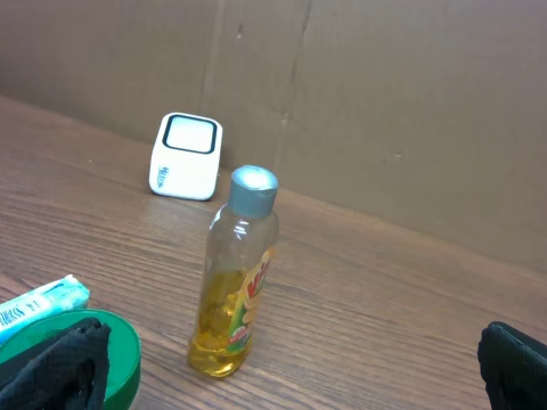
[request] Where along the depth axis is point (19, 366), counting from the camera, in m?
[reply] 0.072 m
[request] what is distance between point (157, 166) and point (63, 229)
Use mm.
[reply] 141 mm
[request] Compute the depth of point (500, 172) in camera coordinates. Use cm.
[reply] 54.0 cm
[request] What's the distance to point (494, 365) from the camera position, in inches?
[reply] 3.3 in
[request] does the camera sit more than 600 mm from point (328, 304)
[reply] no
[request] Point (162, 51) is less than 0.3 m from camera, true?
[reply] no
